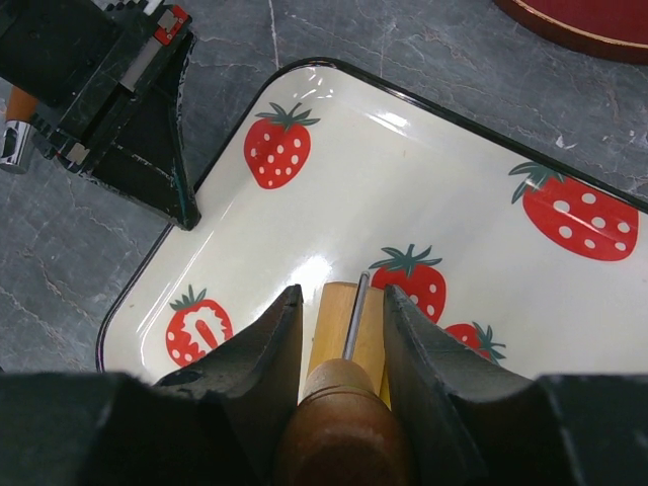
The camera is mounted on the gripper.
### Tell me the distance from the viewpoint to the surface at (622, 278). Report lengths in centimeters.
24.0 centimeters

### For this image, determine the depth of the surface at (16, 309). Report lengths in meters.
0.332 meters

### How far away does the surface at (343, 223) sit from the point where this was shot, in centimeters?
28.5 centimeters

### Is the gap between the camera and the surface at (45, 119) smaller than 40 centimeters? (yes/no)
Yes

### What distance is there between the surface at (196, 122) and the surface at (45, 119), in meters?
0.113 meters

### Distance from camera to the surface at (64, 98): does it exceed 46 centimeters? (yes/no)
No

